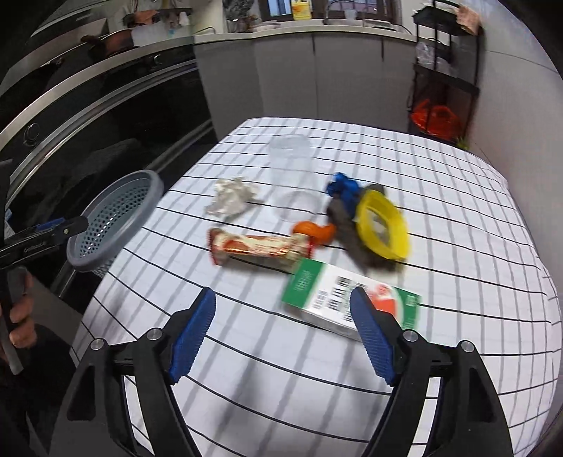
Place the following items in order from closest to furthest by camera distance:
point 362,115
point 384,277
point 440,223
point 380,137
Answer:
point 384,277 < point 440,223 < point 380,137 < point 362,115

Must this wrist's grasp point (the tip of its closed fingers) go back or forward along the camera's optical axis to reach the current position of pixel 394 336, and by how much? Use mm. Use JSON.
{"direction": "back", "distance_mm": 58}

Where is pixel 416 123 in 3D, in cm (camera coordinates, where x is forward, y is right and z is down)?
(70.6, 57.9, -50.4)

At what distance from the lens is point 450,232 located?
0.23 meters

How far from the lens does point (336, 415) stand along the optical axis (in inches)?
5.17

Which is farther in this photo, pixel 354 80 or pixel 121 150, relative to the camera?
pixel 354 80

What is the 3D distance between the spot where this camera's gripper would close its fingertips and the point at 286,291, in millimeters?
59

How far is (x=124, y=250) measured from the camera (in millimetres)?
278

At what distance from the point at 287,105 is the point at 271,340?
131.3 centimetres

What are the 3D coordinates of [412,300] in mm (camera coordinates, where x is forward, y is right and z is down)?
(163, 117, 54)

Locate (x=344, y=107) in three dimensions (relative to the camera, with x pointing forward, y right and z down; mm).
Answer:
(1014, 347, -747)

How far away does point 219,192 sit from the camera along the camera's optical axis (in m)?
0.28

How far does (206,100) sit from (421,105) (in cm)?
94.3

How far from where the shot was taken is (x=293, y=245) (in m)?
0.21

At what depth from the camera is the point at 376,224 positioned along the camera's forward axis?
0.23 metres

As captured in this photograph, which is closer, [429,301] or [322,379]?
[322,379]

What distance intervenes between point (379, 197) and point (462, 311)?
163 mm

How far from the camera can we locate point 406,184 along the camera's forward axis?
0.30 m

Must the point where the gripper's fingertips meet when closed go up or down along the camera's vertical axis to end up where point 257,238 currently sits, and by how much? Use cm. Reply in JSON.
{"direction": "up", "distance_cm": 3.8}

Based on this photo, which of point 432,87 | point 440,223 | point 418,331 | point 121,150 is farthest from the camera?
point 432,87

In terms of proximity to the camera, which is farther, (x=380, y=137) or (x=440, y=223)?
(x=380, y=137)

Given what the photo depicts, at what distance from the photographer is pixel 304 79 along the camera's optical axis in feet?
3.15

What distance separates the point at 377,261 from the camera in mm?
224

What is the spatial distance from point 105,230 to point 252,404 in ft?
1.78

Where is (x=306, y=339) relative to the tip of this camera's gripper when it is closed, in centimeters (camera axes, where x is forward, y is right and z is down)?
(5.2, 2.0, 5.4)

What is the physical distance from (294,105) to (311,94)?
133 mm

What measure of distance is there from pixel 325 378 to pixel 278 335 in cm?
5.9
